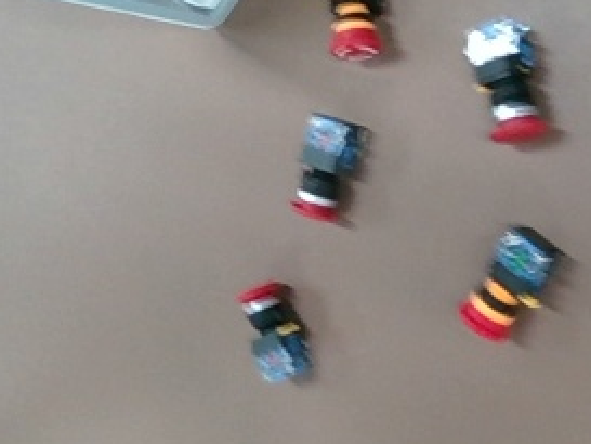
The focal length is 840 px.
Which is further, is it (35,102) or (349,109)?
(35,102)

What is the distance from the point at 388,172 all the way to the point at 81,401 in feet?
1.44

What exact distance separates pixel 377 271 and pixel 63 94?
0.41m

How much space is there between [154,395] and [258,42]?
1.133ft

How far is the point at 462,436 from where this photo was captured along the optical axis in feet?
1.99

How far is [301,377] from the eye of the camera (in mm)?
701

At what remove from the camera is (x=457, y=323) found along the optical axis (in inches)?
23.80

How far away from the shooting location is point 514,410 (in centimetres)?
57.9

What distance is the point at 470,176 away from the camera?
593 mm

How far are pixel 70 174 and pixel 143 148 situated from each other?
110 mm

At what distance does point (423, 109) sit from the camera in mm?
616

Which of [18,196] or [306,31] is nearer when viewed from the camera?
[306,31]

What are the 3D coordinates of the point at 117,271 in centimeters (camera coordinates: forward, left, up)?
(83.9, 16.7, -4.8)

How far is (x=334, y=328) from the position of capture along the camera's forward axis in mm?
677

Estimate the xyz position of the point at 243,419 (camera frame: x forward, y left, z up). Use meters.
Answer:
(0.745, 0.043, -0.172)

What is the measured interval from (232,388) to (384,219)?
0.22 meters

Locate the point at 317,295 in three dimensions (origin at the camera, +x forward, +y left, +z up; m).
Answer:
(0.687, -0.020, -0.060)

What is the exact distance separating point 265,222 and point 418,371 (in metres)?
0.19

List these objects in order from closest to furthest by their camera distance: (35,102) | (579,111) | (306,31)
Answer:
(579,111), (306,31), (35,102)

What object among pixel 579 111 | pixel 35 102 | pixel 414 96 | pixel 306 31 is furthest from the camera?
pixel 35 102

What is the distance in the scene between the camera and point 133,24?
2.656 ft

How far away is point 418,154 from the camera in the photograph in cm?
61.9
